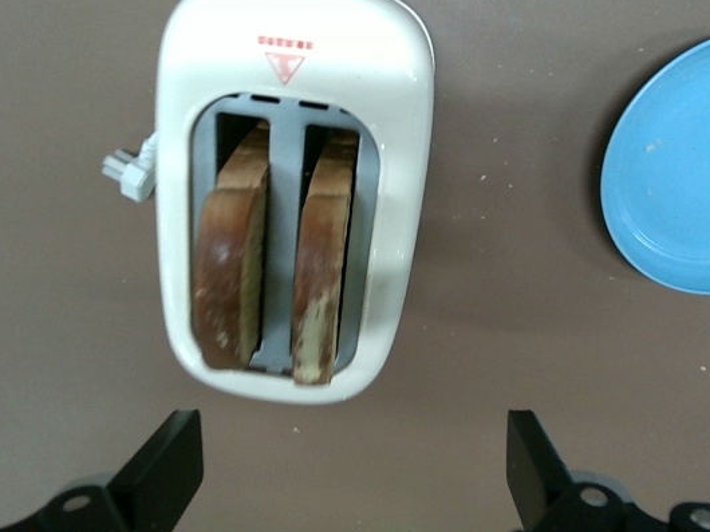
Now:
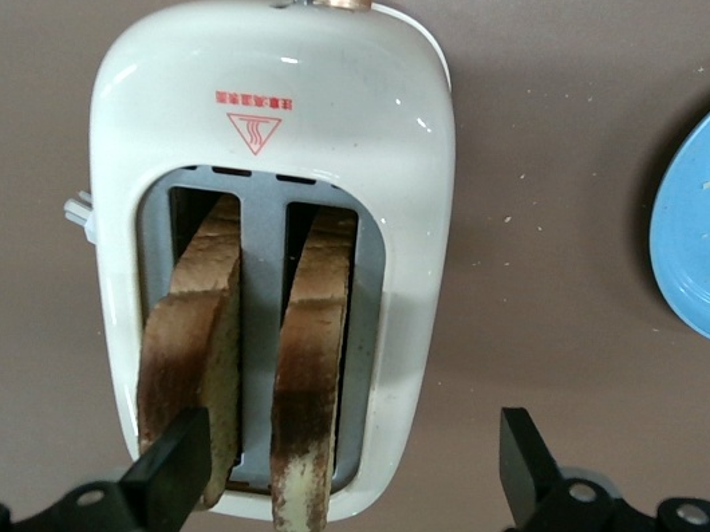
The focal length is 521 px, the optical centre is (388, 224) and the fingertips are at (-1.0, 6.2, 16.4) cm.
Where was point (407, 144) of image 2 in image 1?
[397, 76]
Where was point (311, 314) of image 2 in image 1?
[324, 200]
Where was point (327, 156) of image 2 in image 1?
[338, 85]
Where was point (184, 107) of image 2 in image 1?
[233, 46]
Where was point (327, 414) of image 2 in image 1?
[336, 270]
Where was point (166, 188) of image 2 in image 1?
[215, 112]
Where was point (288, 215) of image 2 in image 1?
[306, 135]
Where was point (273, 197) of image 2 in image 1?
[296, 120]
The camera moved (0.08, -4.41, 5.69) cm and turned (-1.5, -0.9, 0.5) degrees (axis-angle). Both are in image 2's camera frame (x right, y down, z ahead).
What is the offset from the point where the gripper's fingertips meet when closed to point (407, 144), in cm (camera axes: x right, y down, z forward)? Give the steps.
Same point in image 1: (397, 76)
Lens distortion: small
Without the rotation = (397, 76) rotated by (1.5, 0.9, -0.5) degrees = (404, 61)
Shift in y = 61 - 144 = -83 px
Pixels from centre = 61 - 224 = -163 px
Depth = (focal length · move down - pixels from centre · move ahead) / shift = (521 · (-4.41) - (-163) · 5.69) / (-83) = (-2297.61 - (-927.47)) / (-83) = -1370.14 / (-83) = 16.5 cm
Right of the camera = (x - centre x) · depth / focal length = (407 - 388) · 16.5 / 521 = 0.6 cm
Down from the camera = (y - centre y) · depth / focal length = (144 - 224) · 16.5 / 521 = -2.5 cm
From the fingertips = (right, down, depth) - fingertips = (0.6, -2.5, 16.5) - (-1.0, 6.2, 16.4) = (1.6, -8.7, 0.1) cm
If I closed now, would that point be between the fingertips? no
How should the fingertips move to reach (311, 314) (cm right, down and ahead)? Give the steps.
Same point in image 1: (324, 200)
Lens distortion: small
Without the rotation = (324, 200) rotated by (1.5, 0.9, -0.5) degrees = (332, 187)
Shift in y = 187 - 314 = -127 px
Pixels from centre = 187 - 224 = -37 px
Depth = (focal length · move down - pixels from centre · move ahead) / shift = (521 · (-4.41) - (-37) · 5.69) / (-127) = (-2297.61 - (-210.53)) / (-127) = -2087.08 / (-127) = 16.4 cm
Right of the camera = (x - centre x) · depth / focal length = (311 - 388) · 16.4 / 521 = -2.4 cm
Down from the camera = (y - centre y) · depth / focal length = (314 - 224) · 16.4 / 521 = 2.8 cm
From the fingertips = (right, down, depth) - fingertips = (-2.4, 2.8, 16.4) - (-1.0, 6.2, 16.4) = (-1.4, -3.4, 0.0) cm
If I closed now, would that point be between the fingertips? no
